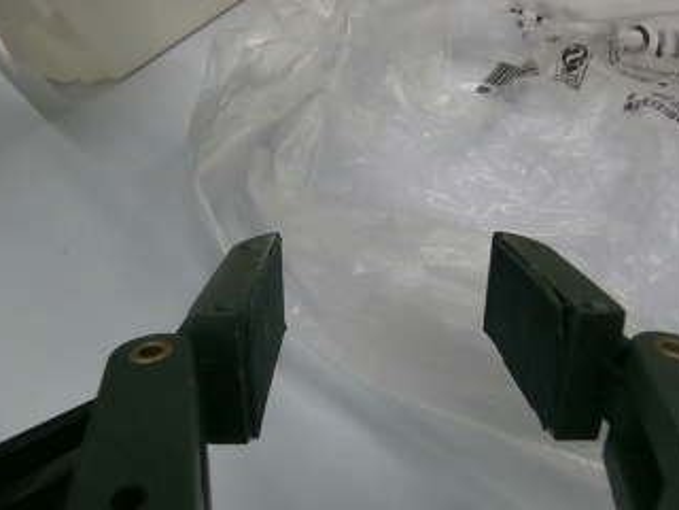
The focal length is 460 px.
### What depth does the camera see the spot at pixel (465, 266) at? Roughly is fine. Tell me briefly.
Roughly 0.18 m from the viewpoint.

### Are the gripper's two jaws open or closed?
The gripper's jaws are open.

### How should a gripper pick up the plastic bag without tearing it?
Pinch a loose fold and lift gently.

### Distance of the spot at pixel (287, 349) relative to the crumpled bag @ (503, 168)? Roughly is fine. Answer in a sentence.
The distance is about 0.12 m.

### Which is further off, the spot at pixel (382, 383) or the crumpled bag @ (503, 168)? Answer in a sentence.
It's the crumpled bag @ (503, 168).

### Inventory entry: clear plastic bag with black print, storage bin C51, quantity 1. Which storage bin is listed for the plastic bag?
Bin C51

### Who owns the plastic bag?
Can't tell from the photo.

